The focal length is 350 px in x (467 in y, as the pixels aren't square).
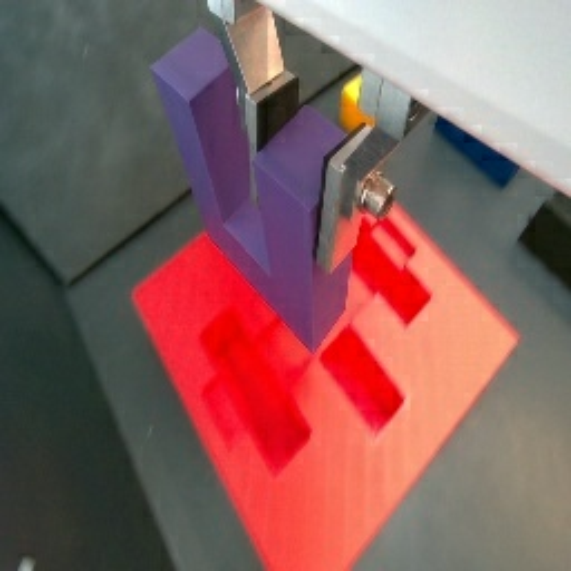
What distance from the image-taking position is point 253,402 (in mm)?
282

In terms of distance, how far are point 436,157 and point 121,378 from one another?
0.400 m

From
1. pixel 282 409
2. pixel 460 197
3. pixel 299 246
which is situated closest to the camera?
pixel 299 246

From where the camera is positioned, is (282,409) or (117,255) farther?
(117,255)

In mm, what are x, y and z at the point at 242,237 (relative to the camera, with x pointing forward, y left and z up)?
(204, 21, 22)

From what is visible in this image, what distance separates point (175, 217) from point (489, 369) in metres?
0.332

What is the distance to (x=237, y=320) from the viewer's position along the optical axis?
293 millimetres

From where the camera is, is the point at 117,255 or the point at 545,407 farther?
the point at 117,255

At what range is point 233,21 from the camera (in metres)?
0.112

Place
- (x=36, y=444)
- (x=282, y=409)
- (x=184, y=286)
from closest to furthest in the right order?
(x=36, y=444)
(x=282, y=409)
(x=184, y=286)

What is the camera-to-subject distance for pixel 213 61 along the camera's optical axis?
162mm

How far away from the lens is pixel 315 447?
0.251m

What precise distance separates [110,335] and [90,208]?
106mm

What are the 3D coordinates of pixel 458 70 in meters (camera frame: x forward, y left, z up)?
(0.063, -0.033, 0.030)

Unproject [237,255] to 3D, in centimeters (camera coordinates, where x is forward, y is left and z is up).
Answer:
(21.9, 2.6, 1.5)

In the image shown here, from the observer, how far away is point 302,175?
0.423ft

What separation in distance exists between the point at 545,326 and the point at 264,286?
0.299 m

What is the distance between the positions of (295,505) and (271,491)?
0.018 metres

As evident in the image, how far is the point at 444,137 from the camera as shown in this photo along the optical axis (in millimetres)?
433

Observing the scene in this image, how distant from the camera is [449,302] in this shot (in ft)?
0.952

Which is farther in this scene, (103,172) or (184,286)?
(103,172)

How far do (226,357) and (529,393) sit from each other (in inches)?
10.74

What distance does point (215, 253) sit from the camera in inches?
12.48
